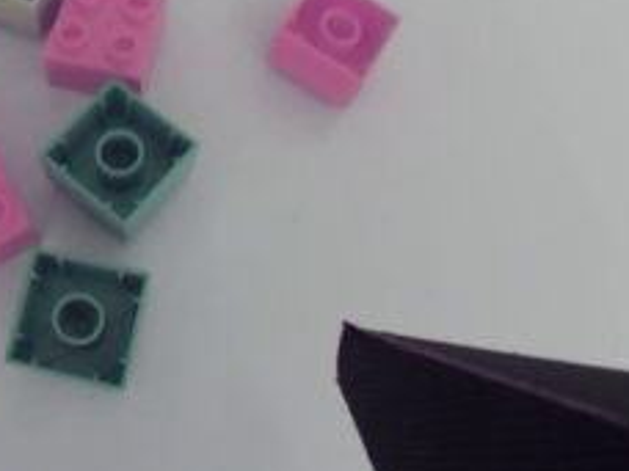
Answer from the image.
**Question:** From where the camera stands, is the dark green brick at 81,315 or pixel 395,133 closer? Tell me briefly.
**Answer:** The closer one is the dark green brick at 81,315.

**Question:** Tell me the distance from the viewpoint to pixel 302,100. Tell me briefly.
**Answer:** 20.5 cm, roughly.

**Question:** I'd like the distance from the camera to pixel 376,37. Tell me briefly.
**Answer:** It's 19.7 cm away.

**Question:** What's the depth of pixel 428,422 in this frame? Tell me briefly.
**Answer:** About 8.1 cm from the camera.

**Question:** What's the as-the-crow-flies distance from the dark green brick at 81,315 to pixel 302,100? Tell me briefly.
**Answer:** I get 10.0 cm.

